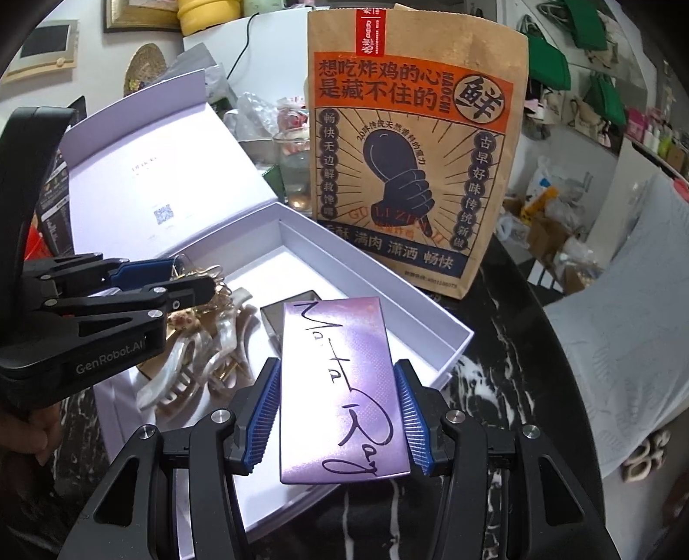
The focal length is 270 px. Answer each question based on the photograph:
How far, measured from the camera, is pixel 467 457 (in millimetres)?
56

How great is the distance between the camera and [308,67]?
147 millimetres

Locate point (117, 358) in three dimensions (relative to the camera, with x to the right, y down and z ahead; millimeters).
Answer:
(-82, 27, 67)

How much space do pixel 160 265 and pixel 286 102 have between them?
2.243 ft

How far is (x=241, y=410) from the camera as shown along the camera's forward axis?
7.7cm

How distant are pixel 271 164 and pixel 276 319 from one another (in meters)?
0.220

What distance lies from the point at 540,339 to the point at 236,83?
1004 mm

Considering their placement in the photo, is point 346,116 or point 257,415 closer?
point 257,415

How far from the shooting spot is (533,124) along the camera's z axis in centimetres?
122.7

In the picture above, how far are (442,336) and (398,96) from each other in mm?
161

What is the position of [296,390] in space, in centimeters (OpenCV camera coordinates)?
(-2.0, 4.5, 10.2)

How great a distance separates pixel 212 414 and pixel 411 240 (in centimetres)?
18.8

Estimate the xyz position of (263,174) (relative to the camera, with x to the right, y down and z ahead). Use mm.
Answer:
(-95, -126, 289)

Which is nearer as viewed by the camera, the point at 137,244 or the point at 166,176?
the point at 137,244

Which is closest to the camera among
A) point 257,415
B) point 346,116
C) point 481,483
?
point 481,483

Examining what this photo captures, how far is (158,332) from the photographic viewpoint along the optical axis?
0.292 ft

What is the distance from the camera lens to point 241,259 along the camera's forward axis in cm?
26.2

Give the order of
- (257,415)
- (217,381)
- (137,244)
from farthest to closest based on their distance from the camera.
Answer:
(137,244), (217,381), (257,415)

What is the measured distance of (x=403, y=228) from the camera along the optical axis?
209 mm

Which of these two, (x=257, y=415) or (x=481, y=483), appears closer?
(x=481, y=483)

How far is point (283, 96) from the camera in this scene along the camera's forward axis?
719mm

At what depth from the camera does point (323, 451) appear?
8.5cm

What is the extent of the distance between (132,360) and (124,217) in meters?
0.207
